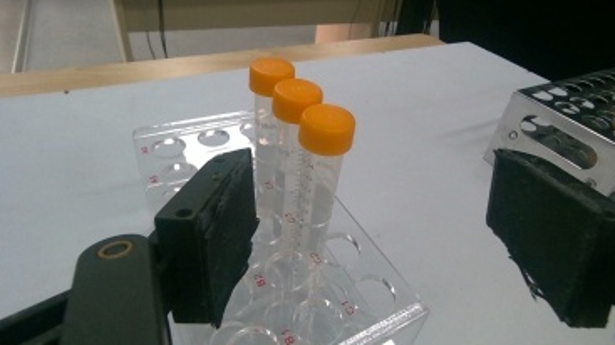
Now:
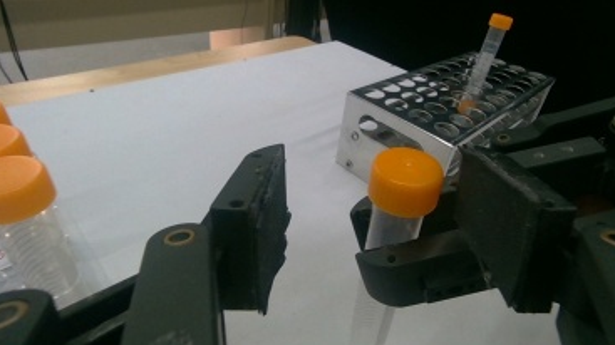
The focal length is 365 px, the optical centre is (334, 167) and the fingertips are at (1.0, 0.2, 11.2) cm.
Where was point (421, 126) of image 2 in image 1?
[598, 131]
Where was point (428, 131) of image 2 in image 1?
[605, 138]
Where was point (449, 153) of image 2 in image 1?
out of view
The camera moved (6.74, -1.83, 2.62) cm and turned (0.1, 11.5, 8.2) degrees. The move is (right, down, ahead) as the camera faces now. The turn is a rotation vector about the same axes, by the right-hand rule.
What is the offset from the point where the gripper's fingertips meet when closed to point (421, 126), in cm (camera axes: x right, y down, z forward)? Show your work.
In image 1: (598, 131)
Lens distortion: small
With the camera's turn undone = (598, 131) rotated by (-0.1, -11.5, -8.2) degrees = (493, 107)
Parallax in x = 493 − 421 = 72 px
Pixels from centre = 493 − 334 = 159 px
Depth = (focal length × move right − pixels from centre × move ahead) ÷ parallax = (365 × 6.74 − 159 × 2.62) ÷ 72 = (2460.1 − 416.58) ÷ 72 = 2043.52 ÷ 72 = 28.4 cm
Right of the camera = (x − centre x) × depth ÷ focal length = (421 − 334) × 28.4 ÷ 365 = 6.8 cm
Down from the camera = (y − centre y) × depth ÷ focal length = (126 − 167) × 28.4 ÷ 365 = -3.2 cm
From the fingertips = (right, down, depth) − fingertips = (6.8, -3.2, 28.4) − (1.0, 0.2, 11.2) = (5.8, -3.4, 17.2) cm
Between the fingers? no
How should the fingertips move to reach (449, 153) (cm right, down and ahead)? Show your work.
In image 1: out of view, so can't triangulate
Depth ≈ 26.1 cm
Right of the camera = (x − centre x) × depth ÷ focal length = (449 − 334) × 26.1 ÷ 365 = 8.2 cm
Down from the camera = (y − centre y) × depth ÷ focal length = (153 − 167) × 26.1 ÷ 365 = -1.0 cm
From the fingertips = (right, down, depth) − fingertips = (8.2, -1.0, 26.1) − (1.0, 0.2, 11.2) = (7.2, -1.2, 14.9) cm
Between the fingers? no
